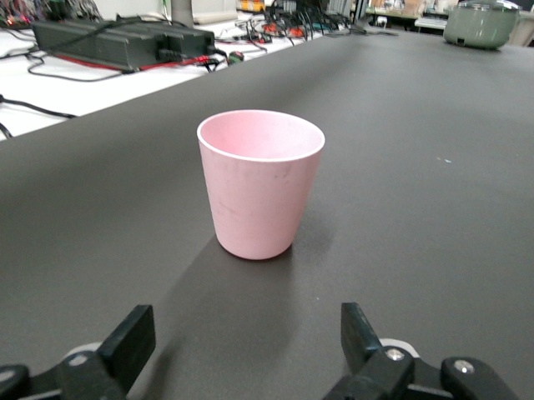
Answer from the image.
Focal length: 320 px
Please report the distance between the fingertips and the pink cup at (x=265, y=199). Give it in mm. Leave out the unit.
67
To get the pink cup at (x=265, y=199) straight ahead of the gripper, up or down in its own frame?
up
